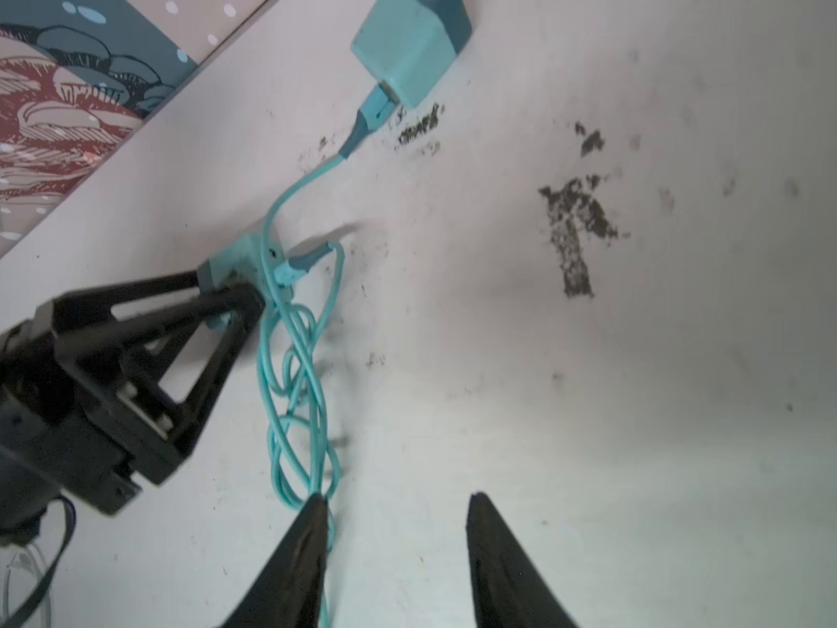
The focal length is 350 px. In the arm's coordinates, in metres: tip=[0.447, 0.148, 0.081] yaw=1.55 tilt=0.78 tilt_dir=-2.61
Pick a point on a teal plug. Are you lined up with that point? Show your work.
Teal plug: pixel (411, 37)
Going straight down, the gripper lands at: (465, 457)
Gap right in the image ≈ -0.008 m
Gap up in the image ≈ 0.172 m
Image right, in the arm's axes = (cos(yaw), sin(yaw)) = (cos(1.55), sin(1.55)) = (0.021, 1.000)
Image up, in the arm's axes = (-sin(yaw), cos(yaw)) = (-1.000, 0.021)
Move = gap right * image right + gap up * image up = -0.008 * (0.021, 1.000) + 0.172 * (-1.000, 0.021) = (-0.172, -0.004) m
Goal = tip + move = (0.447, 0.148) + (-0.172, -0.004) = (0.275, 0.144) m
Length of the move = sqrt((-0.172)^2 + (-0.004)^2) = 0.172 m
Lined up (within 0.02 m)? 0.172 >= 0.02, so no
